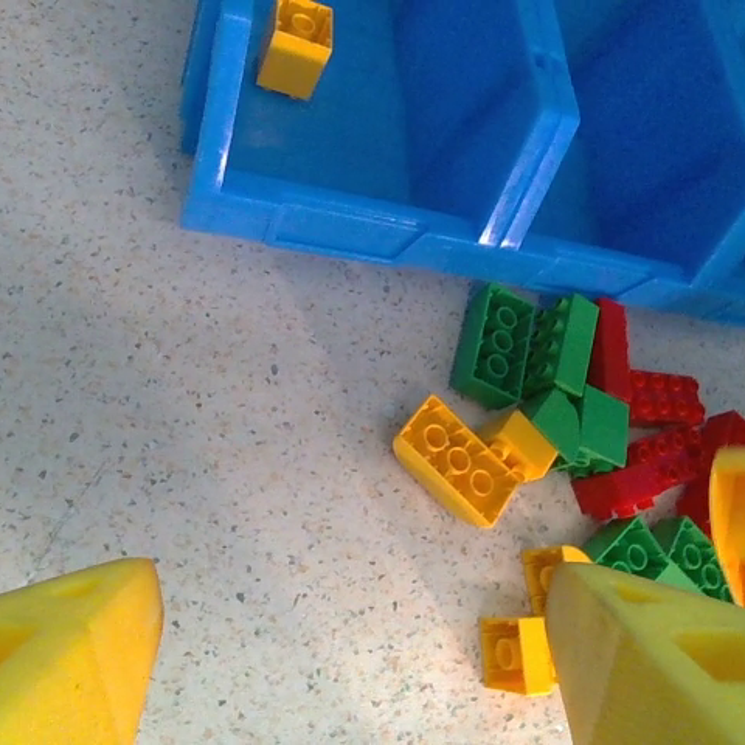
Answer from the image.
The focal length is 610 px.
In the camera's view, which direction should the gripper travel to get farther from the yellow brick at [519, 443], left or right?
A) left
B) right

A

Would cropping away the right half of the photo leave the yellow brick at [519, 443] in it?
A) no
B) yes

A

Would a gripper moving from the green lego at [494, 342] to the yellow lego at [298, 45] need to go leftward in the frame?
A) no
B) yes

B

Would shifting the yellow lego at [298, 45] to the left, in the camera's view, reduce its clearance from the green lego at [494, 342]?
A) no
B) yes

A

